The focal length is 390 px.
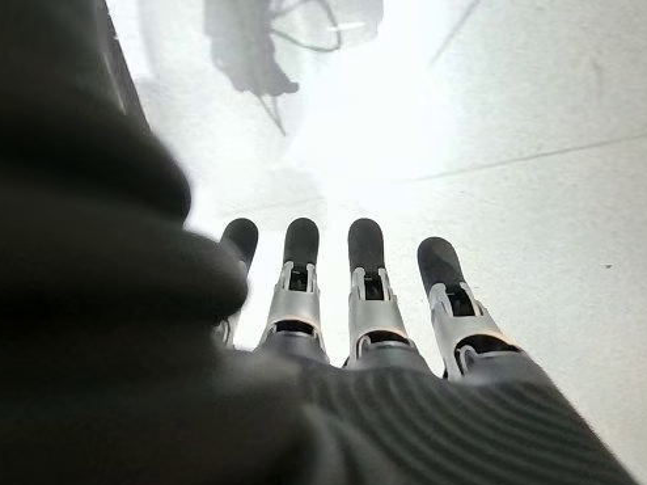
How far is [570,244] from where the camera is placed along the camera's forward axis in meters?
0.58

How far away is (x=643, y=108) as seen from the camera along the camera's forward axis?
20.26 inches

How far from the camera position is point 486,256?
58.8cm

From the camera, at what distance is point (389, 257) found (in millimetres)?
591

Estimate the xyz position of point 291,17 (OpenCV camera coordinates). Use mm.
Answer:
(-41, -285, 479)

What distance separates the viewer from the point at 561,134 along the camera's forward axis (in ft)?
1.73

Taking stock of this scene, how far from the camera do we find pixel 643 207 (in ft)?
1.84

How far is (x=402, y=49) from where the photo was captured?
49.1cm

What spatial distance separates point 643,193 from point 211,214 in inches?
23.51

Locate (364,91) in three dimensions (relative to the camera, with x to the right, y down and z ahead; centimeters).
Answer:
(5.4, -20.1, 51.2)

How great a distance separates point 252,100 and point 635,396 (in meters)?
0.76

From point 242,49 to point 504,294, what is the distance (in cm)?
51.2

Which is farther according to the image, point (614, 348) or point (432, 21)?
point (614, 348)

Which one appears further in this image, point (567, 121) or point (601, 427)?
point (601, 427)

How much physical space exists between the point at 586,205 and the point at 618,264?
0.11 metres

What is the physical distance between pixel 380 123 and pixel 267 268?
267 mm

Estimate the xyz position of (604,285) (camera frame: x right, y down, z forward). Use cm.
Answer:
(40.7, 6.1, 60.2)

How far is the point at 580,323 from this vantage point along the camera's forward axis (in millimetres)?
625

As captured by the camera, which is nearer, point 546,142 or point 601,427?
point 546,142

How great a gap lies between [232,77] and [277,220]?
206mm

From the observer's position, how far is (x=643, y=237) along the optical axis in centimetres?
57.7
